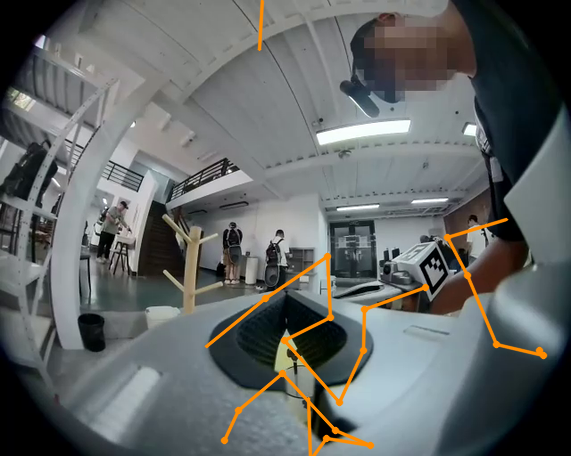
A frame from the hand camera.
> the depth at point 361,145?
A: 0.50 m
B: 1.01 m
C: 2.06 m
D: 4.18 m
C
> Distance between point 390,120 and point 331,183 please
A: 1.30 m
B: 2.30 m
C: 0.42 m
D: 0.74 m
B
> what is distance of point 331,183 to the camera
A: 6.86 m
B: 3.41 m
B
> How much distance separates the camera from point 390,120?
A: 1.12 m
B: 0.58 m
A
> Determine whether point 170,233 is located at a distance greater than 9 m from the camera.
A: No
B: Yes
A
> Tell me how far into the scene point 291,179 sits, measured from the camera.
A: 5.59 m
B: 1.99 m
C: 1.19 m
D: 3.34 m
D
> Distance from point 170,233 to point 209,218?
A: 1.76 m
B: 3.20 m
A
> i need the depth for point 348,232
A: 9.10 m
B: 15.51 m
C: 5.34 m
C
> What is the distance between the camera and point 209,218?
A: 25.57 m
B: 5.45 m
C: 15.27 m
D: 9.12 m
B
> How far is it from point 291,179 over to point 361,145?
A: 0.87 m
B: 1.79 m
B
